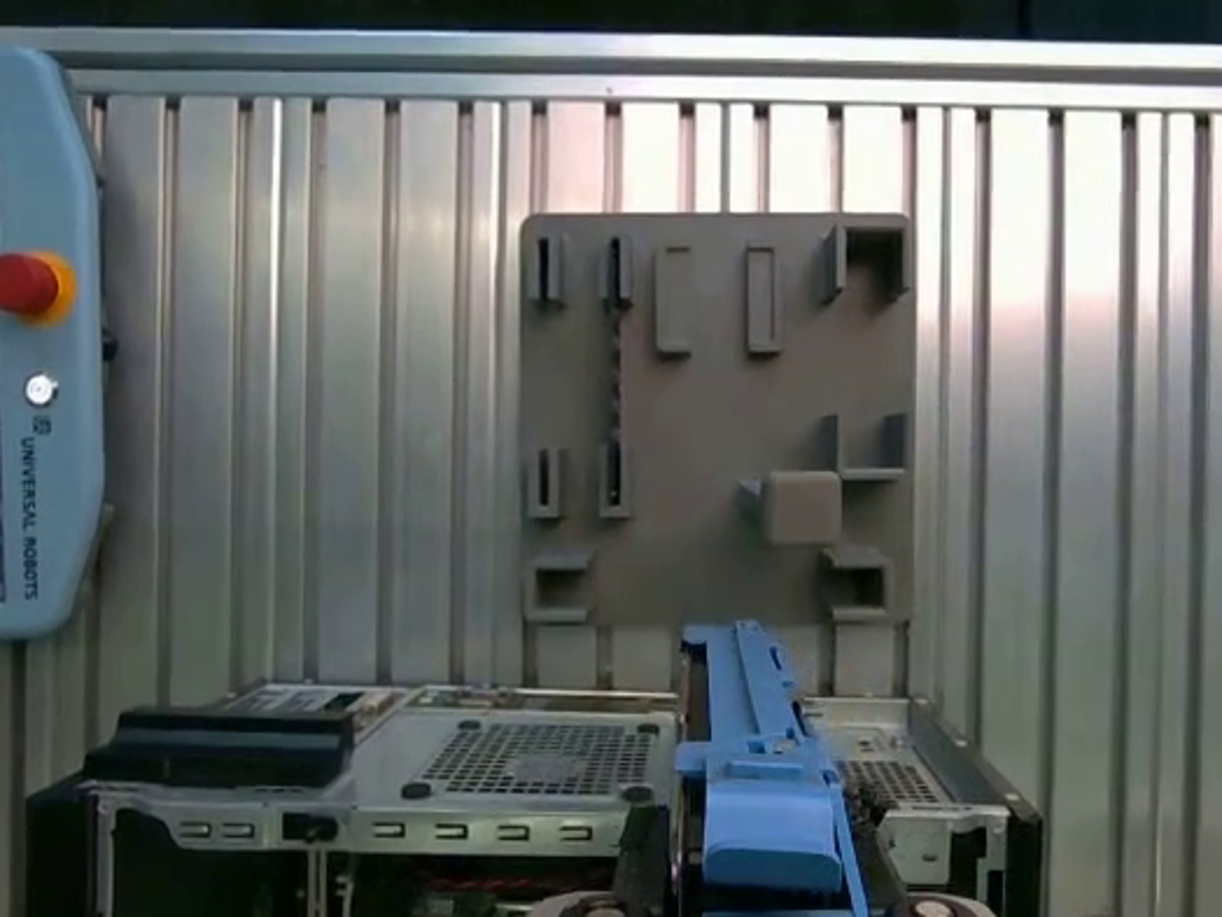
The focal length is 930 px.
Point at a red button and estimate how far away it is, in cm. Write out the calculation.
Pixel: (22, 283)
Opposite edges: (22, 255), (22, 316)
Size in pixels = 316 − 255 = 61 px
Actual size ≈ 2.8 cm
Depth = focal length × actual size / size in pixels = 930 × 2.8 / 61 = 42.7 cm
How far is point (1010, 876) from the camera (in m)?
0.33
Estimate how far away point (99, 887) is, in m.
0.33
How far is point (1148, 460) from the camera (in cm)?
49.5
